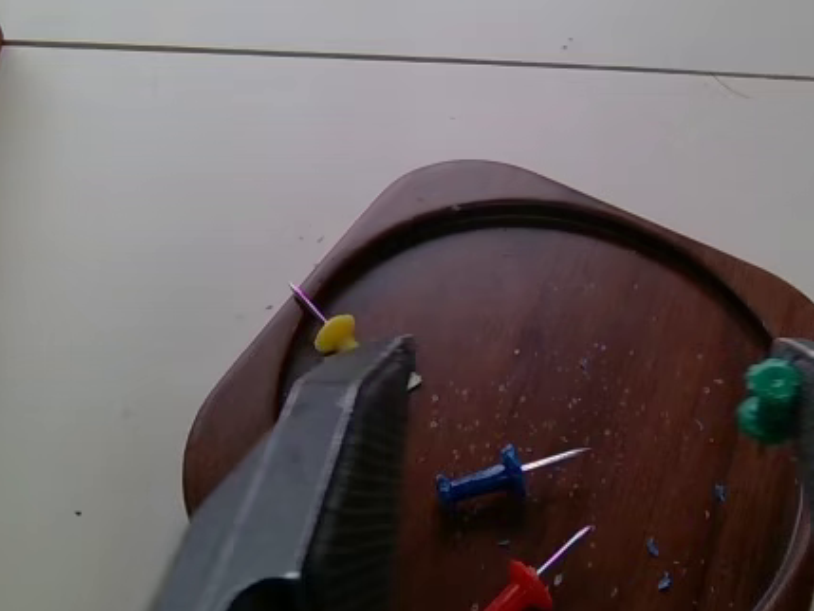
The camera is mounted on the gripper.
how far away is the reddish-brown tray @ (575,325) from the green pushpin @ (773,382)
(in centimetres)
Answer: approximately 5.0 centimetres
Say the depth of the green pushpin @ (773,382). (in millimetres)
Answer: approximately 97 millimetres
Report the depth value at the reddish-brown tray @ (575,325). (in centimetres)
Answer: approximately 14.3 centimetres
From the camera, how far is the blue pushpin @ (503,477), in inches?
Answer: approximately 4.9 inches
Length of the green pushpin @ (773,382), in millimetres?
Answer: approximately 11 millimetres
